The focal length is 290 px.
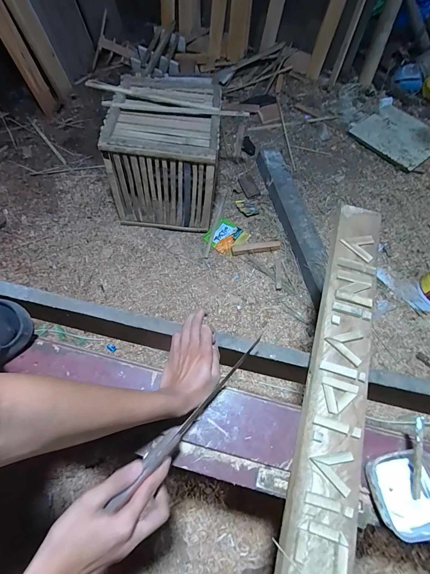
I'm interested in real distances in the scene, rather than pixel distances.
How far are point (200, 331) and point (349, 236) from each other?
1.204 ft

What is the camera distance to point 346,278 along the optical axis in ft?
1.77

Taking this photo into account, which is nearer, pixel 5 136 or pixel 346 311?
pixel 346 311

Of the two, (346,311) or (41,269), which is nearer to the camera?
(346,311)

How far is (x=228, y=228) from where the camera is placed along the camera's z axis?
1.35 m

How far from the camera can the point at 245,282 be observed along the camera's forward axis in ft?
4.04

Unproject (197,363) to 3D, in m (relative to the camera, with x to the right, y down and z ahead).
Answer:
(-0.027, 0.116, 0.450)

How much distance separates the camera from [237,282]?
1233mm

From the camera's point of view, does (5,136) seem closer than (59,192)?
No

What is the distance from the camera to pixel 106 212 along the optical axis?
134.6 cm

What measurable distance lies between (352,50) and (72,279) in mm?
2165

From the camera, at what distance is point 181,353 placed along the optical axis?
46.6 centimetres

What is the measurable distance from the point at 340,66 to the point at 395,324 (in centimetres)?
167.1

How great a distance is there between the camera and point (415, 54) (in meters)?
1.94

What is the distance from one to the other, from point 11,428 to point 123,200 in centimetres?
114.6

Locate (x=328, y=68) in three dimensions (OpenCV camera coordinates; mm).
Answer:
(726, -1399, 1884)

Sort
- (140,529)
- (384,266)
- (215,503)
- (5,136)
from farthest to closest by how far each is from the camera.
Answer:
(5,136) > (384,266) > (215,503) > (140,529)

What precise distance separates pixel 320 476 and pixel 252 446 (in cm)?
9.8

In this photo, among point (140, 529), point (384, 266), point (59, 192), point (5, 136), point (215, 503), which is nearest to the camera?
point (140, 529)

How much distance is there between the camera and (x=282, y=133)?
171.4 centimetres

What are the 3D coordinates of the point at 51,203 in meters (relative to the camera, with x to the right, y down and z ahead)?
(-0.769, -0.394, 1.389)

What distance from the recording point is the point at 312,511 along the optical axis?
0.38 metres

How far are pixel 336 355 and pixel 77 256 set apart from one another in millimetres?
1129
